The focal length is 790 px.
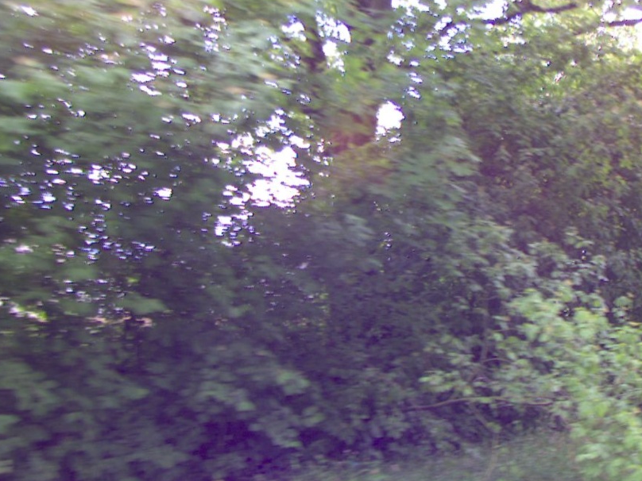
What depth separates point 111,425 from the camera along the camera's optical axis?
16.8 feet

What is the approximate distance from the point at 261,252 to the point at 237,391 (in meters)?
0.94

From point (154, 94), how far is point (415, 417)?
3435 millimetres

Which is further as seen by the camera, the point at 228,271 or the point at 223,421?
the point at 228,271

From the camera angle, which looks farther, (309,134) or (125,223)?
(309,134)

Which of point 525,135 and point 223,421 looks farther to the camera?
point 525,135

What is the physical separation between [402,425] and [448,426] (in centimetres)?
46

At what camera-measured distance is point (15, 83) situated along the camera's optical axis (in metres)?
3.14

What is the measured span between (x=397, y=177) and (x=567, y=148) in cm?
309

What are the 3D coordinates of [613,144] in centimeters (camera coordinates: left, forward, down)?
(-273, 738, -86)

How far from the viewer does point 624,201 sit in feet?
26.9

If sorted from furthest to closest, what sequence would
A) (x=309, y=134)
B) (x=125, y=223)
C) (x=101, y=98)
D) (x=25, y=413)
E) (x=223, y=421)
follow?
(x=223, y=421), (x=309, y=134), (x=25, y=413), (x=125, y=223), (x=101, y=98)

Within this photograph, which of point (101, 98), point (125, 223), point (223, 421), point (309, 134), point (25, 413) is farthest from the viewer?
point (223, 421)

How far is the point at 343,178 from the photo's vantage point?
553cm

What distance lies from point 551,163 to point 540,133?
380mm

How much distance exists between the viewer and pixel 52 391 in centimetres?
464

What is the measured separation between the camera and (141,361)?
18.1 feet

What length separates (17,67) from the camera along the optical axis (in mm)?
3040

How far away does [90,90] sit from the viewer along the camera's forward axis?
10.8 feet

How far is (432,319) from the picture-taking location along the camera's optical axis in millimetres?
6709

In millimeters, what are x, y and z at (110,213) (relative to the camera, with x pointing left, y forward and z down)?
(1119, 4269, -132)

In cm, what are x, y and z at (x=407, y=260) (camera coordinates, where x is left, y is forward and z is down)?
(-85, 774, 20)

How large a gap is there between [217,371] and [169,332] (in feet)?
1.37
